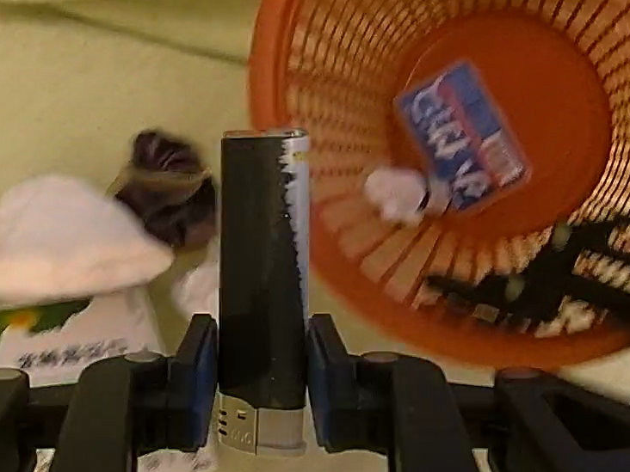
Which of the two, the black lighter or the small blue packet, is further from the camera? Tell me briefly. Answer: The small blue packet sits farther back.
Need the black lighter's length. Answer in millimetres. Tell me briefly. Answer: Roughly 70mm at its longest.
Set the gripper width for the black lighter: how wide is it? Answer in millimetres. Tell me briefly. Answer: Close to 19mm.
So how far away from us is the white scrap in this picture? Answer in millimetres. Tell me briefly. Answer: Close to 322mm.
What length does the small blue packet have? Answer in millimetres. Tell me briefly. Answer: It measures roughly 81mm.
